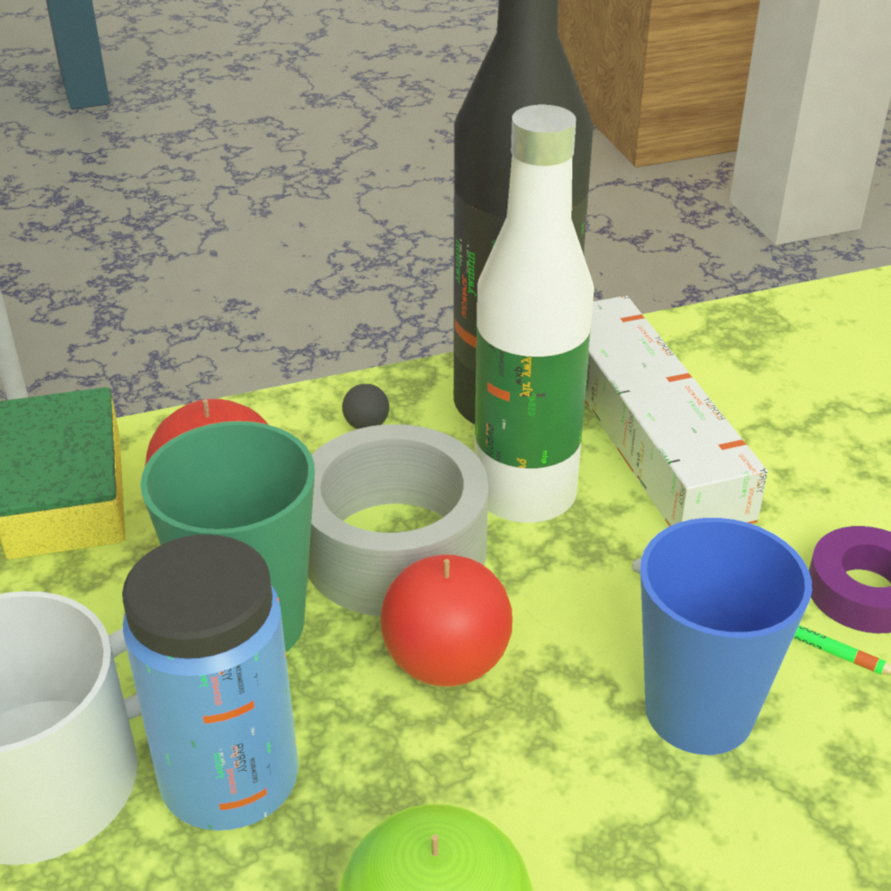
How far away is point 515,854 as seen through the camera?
0.507m

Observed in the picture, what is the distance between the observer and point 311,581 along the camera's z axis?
0.700 metres

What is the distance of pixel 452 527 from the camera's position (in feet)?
2.176

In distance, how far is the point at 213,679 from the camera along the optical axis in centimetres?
51.1

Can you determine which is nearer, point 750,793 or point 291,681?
point 750,793

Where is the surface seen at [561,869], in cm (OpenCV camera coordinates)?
(5.0, 18.4, 56.5)

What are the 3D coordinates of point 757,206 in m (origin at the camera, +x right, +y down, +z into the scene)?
(0.625, -0.479, 2.605)

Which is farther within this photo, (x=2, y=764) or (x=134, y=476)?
(x=134, y=476)

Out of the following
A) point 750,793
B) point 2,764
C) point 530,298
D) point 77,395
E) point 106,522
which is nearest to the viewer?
point 2,764

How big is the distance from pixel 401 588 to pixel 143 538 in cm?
18.2

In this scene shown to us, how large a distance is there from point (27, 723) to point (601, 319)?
1.378ft

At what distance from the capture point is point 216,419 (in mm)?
698

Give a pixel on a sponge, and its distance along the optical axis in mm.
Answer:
[60,473], 712 mm

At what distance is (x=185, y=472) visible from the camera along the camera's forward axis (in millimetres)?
642

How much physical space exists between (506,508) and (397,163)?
222.0cm

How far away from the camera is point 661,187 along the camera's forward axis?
276.4 cm

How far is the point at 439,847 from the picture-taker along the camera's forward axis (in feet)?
1.612

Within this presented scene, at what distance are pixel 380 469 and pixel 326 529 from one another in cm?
7.9
